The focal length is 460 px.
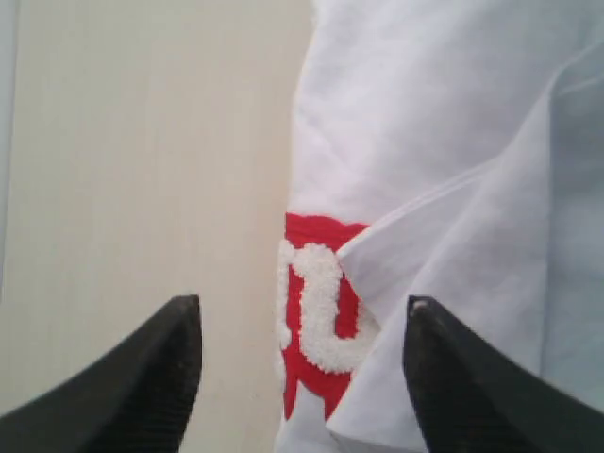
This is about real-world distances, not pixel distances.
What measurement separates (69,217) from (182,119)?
4.89 inches

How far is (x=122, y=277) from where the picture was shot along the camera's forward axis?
297mm

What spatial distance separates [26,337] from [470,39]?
364 millimetres

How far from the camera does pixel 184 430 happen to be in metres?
0.106

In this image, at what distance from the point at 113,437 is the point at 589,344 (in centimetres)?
16.2

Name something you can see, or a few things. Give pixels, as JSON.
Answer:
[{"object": "red logo", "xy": [322, 321]}]

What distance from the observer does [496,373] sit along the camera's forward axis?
8.1 cm

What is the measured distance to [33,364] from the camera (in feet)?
1.151

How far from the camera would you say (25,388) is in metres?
0.356

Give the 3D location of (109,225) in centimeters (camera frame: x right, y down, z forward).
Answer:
(-12.3, 1.3, 30.3)

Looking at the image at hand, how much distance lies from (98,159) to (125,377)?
0.259m

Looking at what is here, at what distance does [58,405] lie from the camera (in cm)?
7.0

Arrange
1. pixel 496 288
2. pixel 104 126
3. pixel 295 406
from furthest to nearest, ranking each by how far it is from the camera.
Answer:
pixel 104 126, pixel 295 406, pixel 496 288

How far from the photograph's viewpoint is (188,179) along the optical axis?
0.870 feet

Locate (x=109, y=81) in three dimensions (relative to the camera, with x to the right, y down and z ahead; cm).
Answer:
(-12.3, -8.0, 30.1)

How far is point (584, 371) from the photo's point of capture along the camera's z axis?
0.165m

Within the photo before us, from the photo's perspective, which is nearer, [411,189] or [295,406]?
[411,189]

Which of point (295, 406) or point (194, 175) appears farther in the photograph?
point (194, 175)
